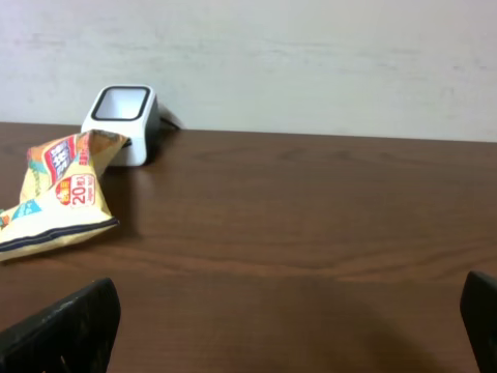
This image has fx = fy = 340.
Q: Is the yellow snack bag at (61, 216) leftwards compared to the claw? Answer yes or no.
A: yes
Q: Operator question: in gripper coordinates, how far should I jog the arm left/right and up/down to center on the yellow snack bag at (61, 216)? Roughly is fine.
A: 20 centimetres left, 8 centimetres down
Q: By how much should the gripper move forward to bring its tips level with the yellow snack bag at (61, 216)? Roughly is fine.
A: 19 centimetres
